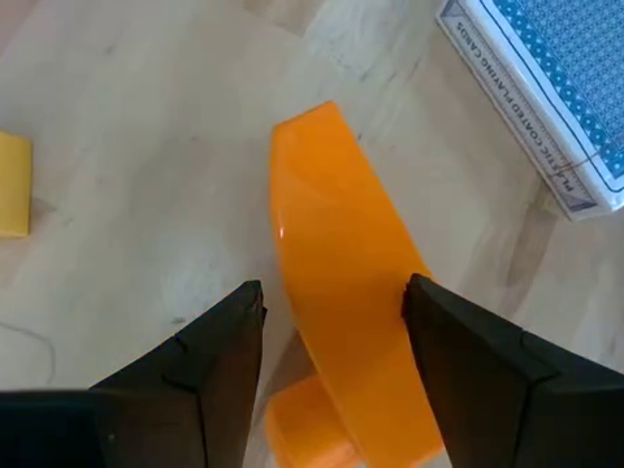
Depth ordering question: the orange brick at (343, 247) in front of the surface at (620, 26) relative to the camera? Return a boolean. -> True
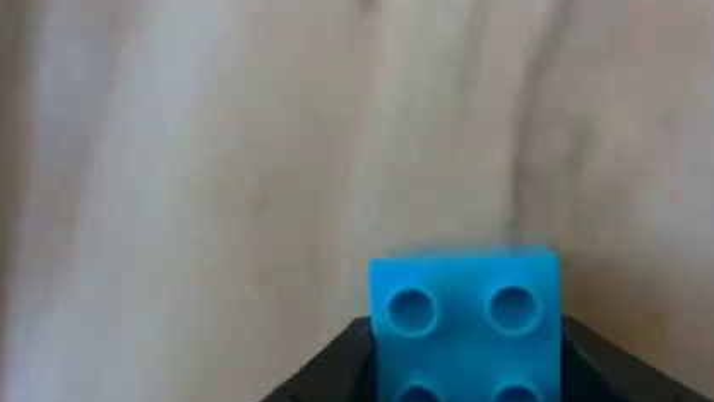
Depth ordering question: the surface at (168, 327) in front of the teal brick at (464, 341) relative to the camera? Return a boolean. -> False
